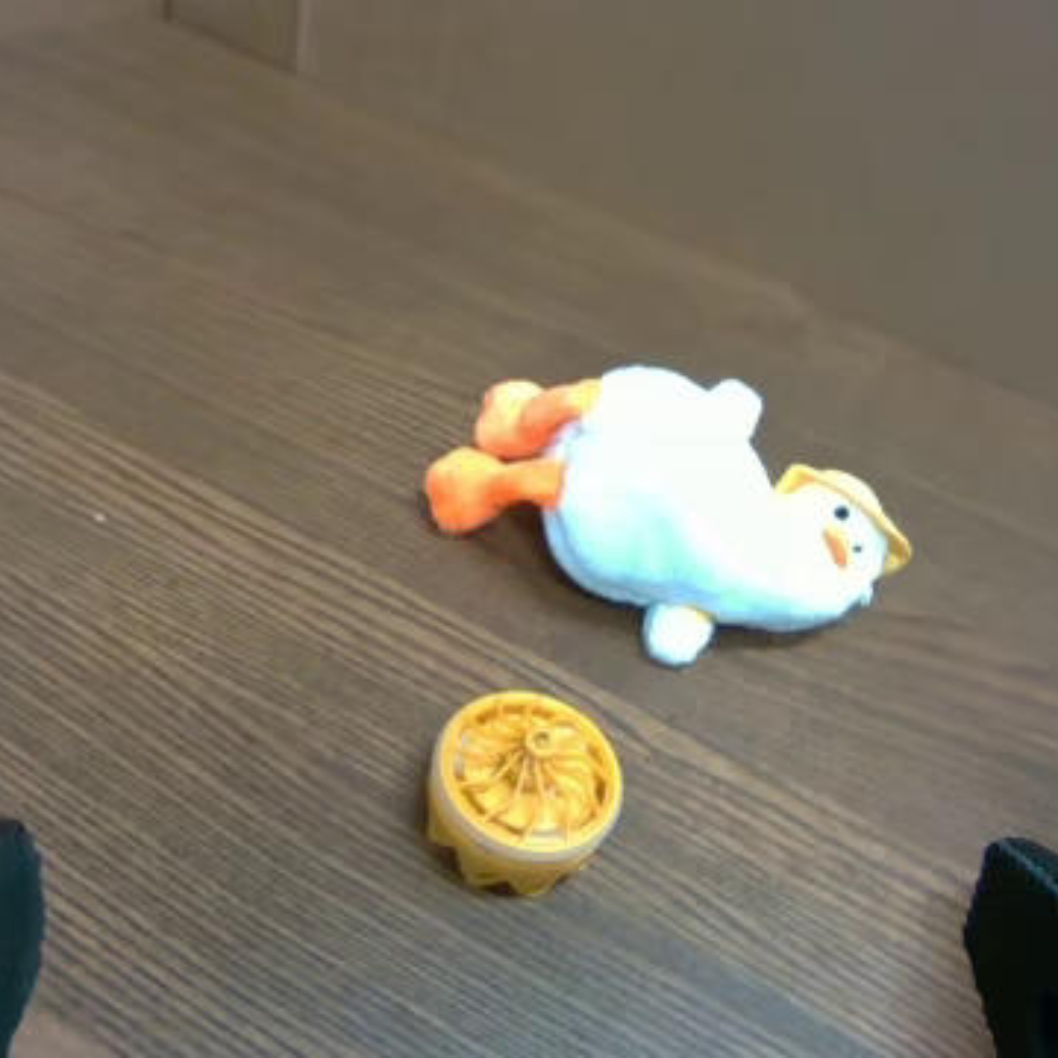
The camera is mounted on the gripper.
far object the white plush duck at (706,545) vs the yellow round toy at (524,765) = the white plush duck
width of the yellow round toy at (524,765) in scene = 5.0 cm
